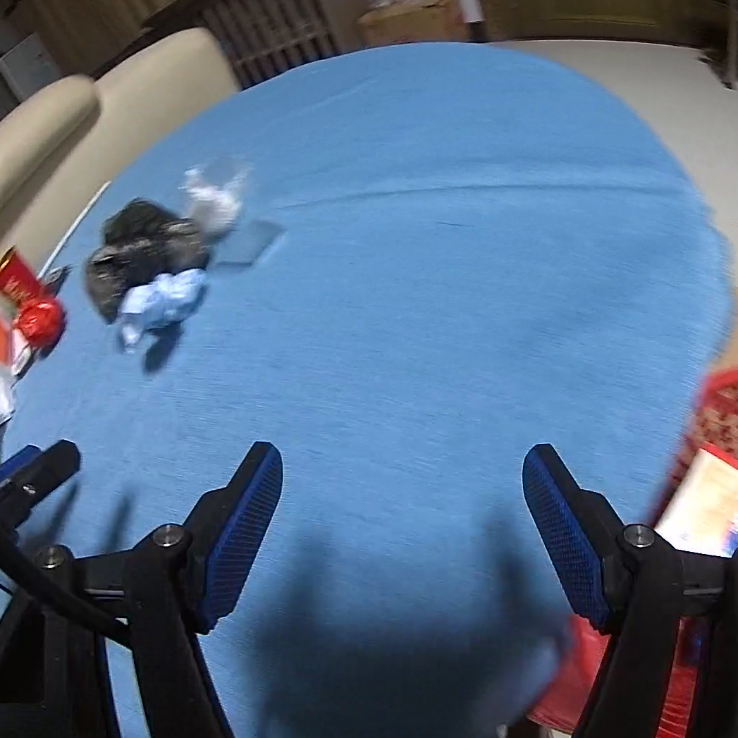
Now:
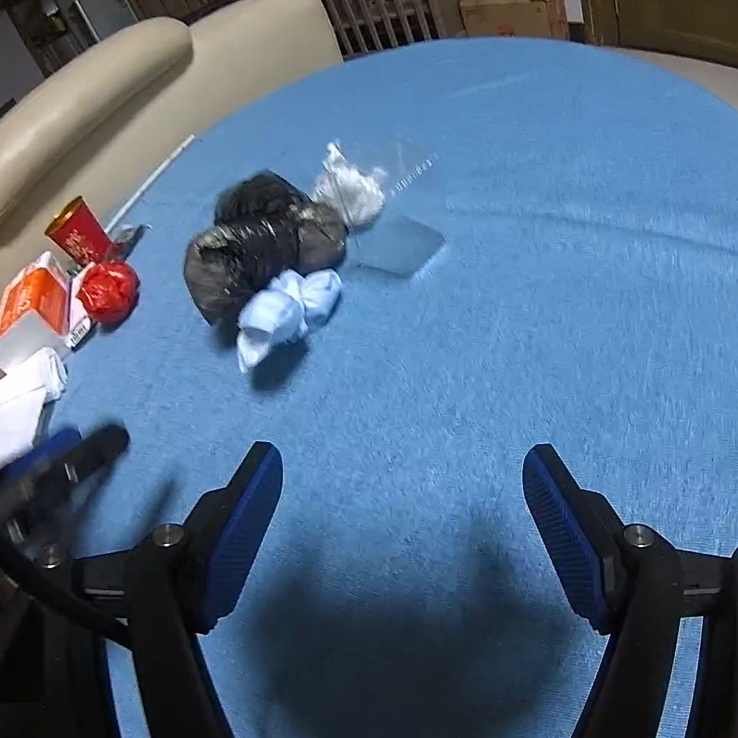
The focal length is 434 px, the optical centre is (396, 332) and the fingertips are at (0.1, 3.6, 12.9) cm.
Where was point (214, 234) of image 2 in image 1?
[104, 251]
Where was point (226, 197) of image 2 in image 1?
[111, 223]
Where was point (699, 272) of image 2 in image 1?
[496, 209]
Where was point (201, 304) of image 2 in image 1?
[98, 307]
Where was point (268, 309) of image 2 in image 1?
[138, 297]
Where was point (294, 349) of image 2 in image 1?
[171, 333]
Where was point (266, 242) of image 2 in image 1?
[142, 252]
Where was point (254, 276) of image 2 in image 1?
[135, 280]
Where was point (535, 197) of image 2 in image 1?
[357, 180]
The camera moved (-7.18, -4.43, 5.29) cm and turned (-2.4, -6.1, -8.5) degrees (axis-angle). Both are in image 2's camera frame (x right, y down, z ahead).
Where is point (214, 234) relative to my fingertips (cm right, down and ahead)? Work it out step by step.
Same point in image 1: (104, 251)
Lens distortion: too large to triangulate
Depth by eye ≈ 22.1 cm
Right of the camera ≈ -10.1 cm
Down from the camera ≈ -5.4 cm
Offset = (right, down, depth) - fingertips = (-10.1, -5.4, 22.1) - (0.1, 3.6, 12.9) = (-10.2, -9.0, 9.2) cm
Would closing now pinch that exact spot? no
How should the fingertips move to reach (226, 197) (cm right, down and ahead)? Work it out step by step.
Same point in image 1: (111, 223)
Lens distortion: too large to triangulate
Depth by eye ≈ 23.4 cm
Right of the camera ≈ -10.0 cm
Down from the camera ≈ -8.0 cm
Offset = (right, down, depth) - fingertips = (-10.0, -8.0, 23.4) - (0.1, 3.6, 12.9) = (-10.1, -11.6, 10.5) cm
Would closing now pinch that exact spot? no
